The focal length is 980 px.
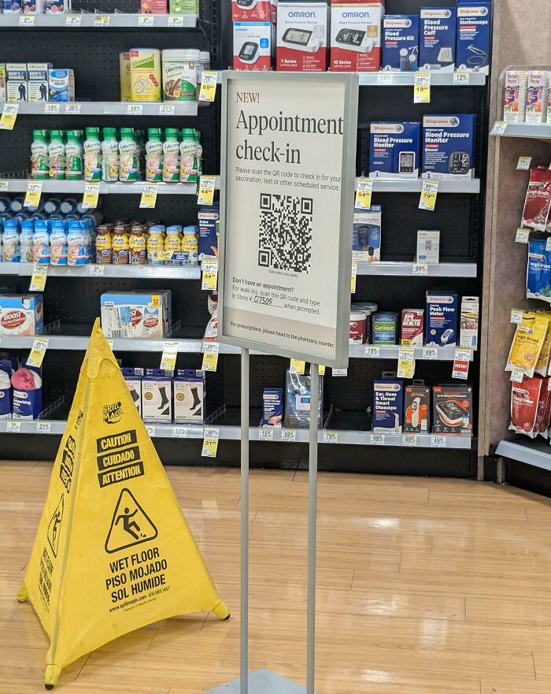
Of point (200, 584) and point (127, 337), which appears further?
point (127, 337)

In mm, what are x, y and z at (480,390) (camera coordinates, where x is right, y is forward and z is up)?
(987, 4707, -208)

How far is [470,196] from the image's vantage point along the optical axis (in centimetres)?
489

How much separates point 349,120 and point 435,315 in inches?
102

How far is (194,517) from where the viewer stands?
4293 mm

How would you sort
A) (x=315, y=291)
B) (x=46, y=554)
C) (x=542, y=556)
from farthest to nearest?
1. (x=542, y=556)
2. (x=46, y=554)
3. (x=315, y=291)

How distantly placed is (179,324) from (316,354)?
284 cm

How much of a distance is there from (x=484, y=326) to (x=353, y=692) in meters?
2.17

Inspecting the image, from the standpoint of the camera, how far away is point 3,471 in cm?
492

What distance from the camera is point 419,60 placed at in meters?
4.47

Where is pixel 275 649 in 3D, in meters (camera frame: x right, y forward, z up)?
(0.00, 3.20, -0.99)

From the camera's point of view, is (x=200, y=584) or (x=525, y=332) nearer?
(x=200, y=584)

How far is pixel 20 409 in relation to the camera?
498 cm

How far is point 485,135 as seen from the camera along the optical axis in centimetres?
469

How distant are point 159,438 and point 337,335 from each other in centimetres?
288

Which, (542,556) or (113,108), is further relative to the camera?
(113,108)

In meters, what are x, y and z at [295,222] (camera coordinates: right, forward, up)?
(0.05, 2.35, 0.30)

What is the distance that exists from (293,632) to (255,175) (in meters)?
1.65

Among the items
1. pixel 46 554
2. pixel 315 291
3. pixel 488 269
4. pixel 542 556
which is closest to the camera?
pixel 315 291

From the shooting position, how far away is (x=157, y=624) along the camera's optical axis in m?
3.36

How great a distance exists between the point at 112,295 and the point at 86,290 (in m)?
0.48

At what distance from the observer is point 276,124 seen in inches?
92.6

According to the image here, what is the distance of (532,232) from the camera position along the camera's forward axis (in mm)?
4566
